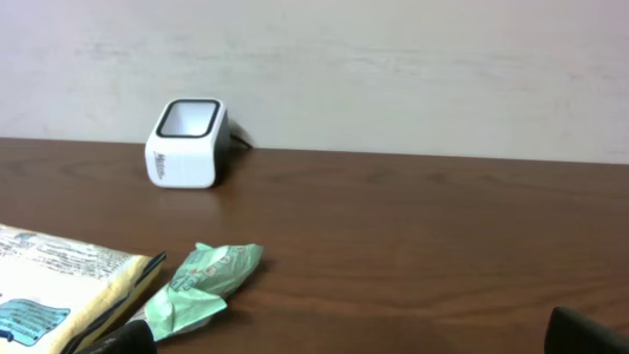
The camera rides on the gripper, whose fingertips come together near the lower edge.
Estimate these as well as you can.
Relative to my fingers, the white scanner near (189,139) is on my left.
From where the picture was taken, the white scanner near (189,139) is about 18.5 inches away.
